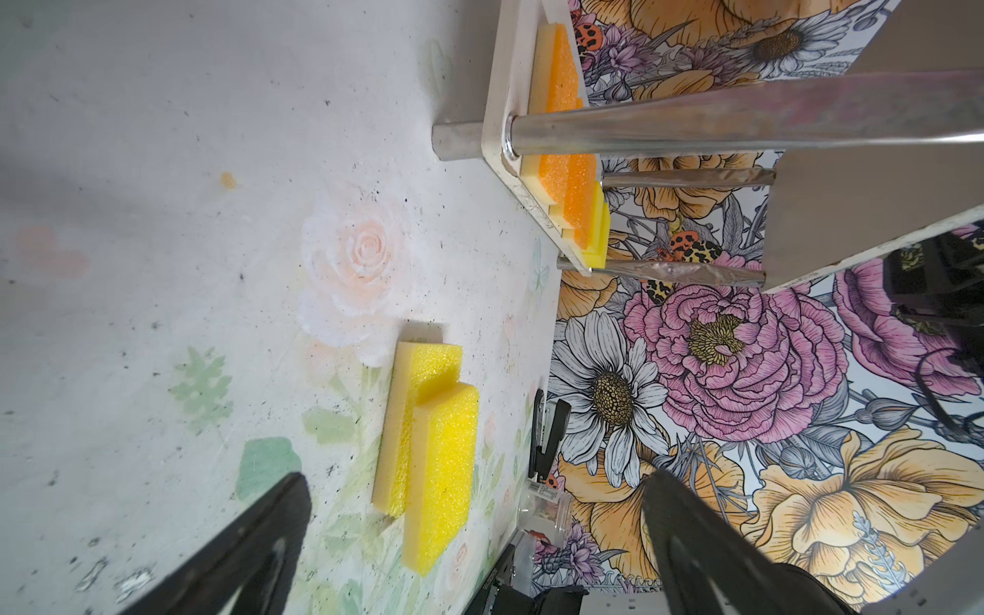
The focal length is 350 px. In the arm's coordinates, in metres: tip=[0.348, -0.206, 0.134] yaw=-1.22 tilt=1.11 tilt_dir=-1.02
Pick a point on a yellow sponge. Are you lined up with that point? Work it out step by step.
Yellow sponge: pixel (446, 419)
Where the gripper would land, going straight down: (220, 381)
Offset right in the image ≈ 0.113 m
Offset up in the image ≈ -0.075 m
Image right, in the arm's axes = (cos(yaw), sin(yaw)) = (cos(-1.22), sin(-1.22)) = (0.344, -0.939)
Image up, in the arm's axes = (-sin(yaw), cos(yaw)) = (0.939, 0.344)
Move = offset right × image right + offset up × image up = 0.113 × (0.344, -0.939) + (-0.075) × (0.939, 0.344) = (-0.032, -0.132) m
Target = tip + move = (0.348, -0.206) + (-0.032, -0.132) = (0.316, -0.338) m
Length of the move = √((-0.032)² + (-0.132)²) = 0.136 m
Lined up (within 0.02 m)? 0.136 ≥ 0.02, so no
